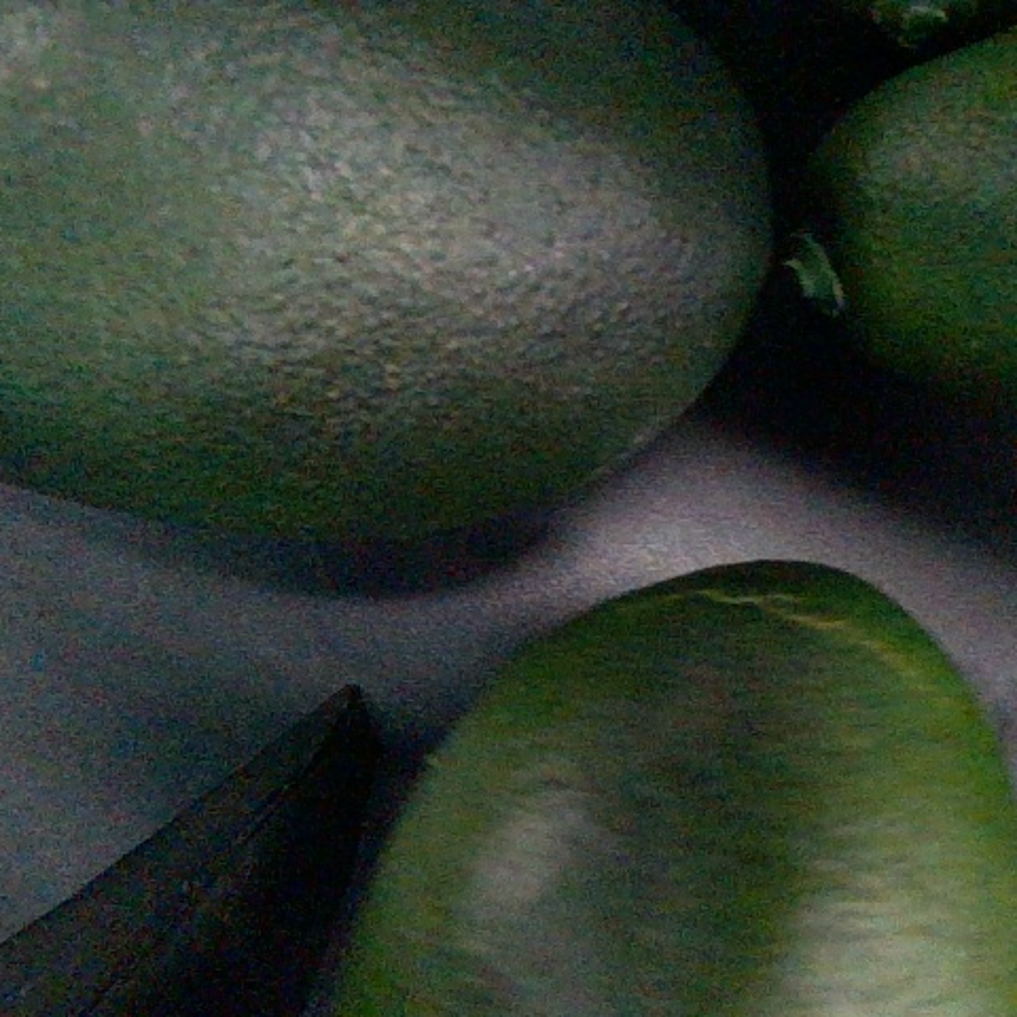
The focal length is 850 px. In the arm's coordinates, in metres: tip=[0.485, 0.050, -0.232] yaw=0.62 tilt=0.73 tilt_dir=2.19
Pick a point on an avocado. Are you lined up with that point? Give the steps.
Avocado: pixel (693, 787)
Spot straight below the gripper: (696, 707)
Error right in the image ≈ -0.003 m
Error up in the image ≈ -0.005 m
Image right, in the arm's axes = (cos(yaw), sin(yaw)) = (cos(0.62), sin(0.62)) = (0.814, 0.581)
Image up, in the arm's axes = (-sin(yaw), cos(yaw)) = (-0.581, 0.814)
Move = error right × image right + error up × image up = -0.003 × (0.814, 0.581) + (-0.005) × (-0.581, 0.814) = (0.000, -0.006) m
Target = tip + move = (0.485, 0.050) + (0.000, -0.006) = (0.485, 0.044) m
Length of the move = √(0.000² + (-0.006)²) = 0.006 m
Lined up (within 0.02 m)? 0.006 < 0.02, so yes
